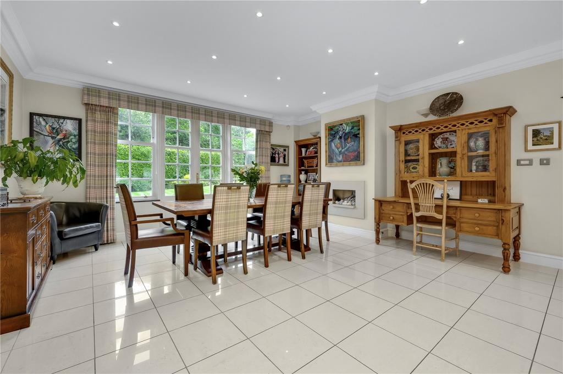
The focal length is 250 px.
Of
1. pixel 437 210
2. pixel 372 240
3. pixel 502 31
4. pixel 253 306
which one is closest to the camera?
pixel 253 306

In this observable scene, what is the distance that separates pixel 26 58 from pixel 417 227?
20.0 feet

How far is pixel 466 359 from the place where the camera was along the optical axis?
4.87 ft

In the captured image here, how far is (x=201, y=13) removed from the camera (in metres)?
2.46

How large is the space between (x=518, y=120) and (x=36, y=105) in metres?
6.80

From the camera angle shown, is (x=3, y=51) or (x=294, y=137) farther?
(x=294, y=137)

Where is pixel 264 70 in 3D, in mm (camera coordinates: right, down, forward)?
(-250, -1746, 3736)

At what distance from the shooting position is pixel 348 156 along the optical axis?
16.3 feet

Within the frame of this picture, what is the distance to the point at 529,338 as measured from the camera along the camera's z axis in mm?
1686

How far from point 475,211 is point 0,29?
5576 millimetres

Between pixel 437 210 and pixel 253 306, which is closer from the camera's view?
pixel 253 306

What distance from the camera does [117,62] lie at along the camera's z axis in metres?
3.47

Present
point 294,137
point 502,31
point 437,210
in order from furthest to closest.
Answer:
point 294,137, point 437,210, point 502,31

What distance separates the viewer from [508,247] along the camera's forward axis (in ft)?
9.30

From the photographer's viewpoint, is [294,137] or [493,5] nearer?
[493,5]

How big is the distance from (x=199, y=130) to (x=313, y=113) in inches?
108

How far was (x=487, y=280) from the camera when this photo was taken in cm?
266

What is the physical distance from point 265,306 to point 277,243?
2.06 metres

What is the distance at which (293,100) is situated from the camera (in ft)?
17.0

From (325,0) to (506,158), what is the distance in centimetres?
308

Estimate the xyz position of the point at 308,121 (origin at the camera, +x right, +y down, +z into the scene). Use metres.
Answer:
(0.71, -1.71, 6.55)

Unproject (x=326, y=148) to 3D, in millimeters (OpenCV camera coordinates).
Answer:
(970, -833, 5422)

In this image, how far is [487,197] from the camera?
3533 millimetres
